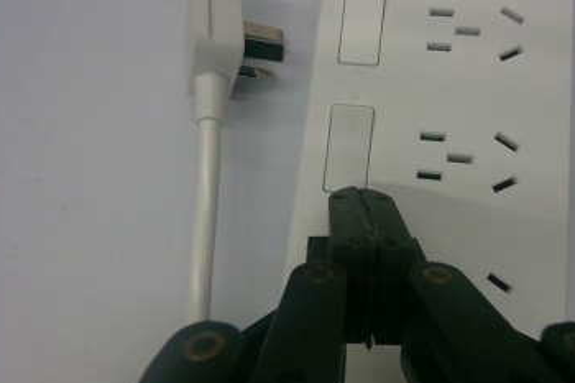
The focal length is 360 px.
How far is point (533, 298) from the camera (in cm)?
10.5
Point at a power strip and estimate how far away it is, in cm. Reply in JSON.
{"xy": [436, 127], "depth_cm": 11.4}
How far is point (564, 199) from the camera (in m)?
0.109
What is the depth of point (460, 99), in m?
0.115
